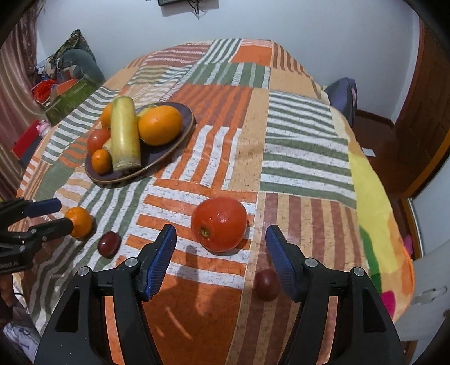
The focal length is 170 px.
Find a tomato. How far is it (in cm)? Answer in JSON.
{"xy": [219, 218], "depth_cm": 12.7}
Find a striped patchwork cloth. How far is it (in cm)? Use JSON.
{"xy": [269, 143], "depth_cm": 20.8}
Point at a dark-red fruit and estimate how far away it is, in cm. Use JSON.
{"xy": [108, 245], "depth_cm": 13.3}
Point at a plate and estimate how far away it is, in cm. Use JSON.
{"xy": [150, 155], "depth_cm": 22.6}
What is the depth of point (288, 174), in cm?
19.0
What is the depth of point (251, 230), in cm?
15.4
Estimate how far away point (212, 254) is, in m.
0.144
